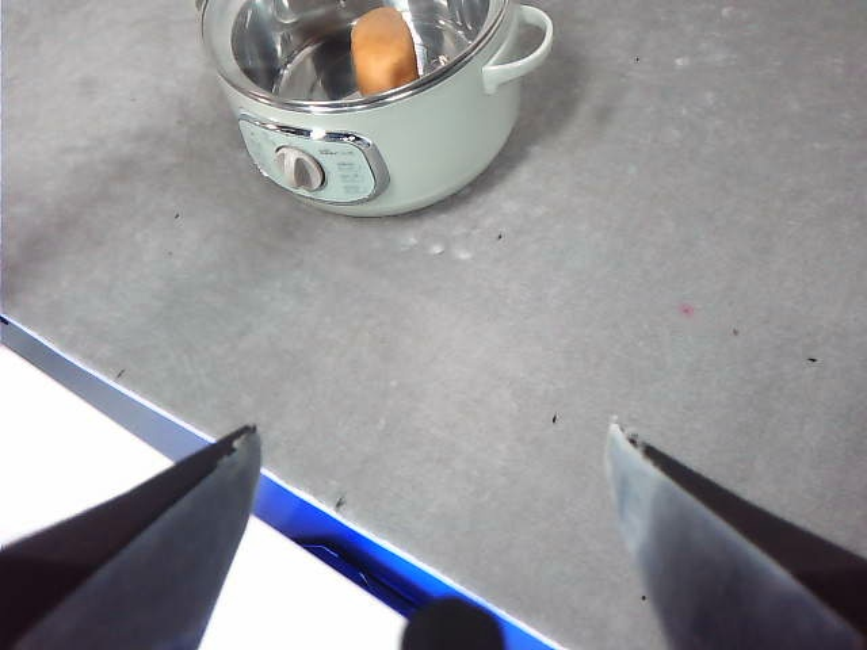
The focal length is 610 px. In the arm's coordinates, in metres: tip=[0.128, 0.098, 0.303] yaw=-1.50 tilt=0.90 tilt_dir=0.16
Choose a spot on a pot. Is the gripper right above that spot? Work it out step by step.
Pot: pixel (389, 152)
Spot straight below the gripper: (489, 594)
Error right in the image ≈ -0.059 m
Error up in the image ≈ 0.285 m
Image right, in the arm's axes = (cos(yaw), sin(yaw)) = (cos(-1.50), sin(-1.50)) = (0.071, -0.997)
Image up, in the arm's axes = (-sin(yaw), cos(yaw)) = (0.997, 0.071)
Move = error right × image right + error up × image up = -0.059 × (0.071, -0.997) + 0.285 × (0.997, 0.071) = (0.280, 0.079) m
Goal = tip + move = (0.128, 0.098) + (0.280, 0.079) = (0.408, 0.177) m
Length of the move = √(0.280² + 0.079²) = 0.291 m
Lined up (within 0.02 m)? 0.291 ≥ 0.02, so no
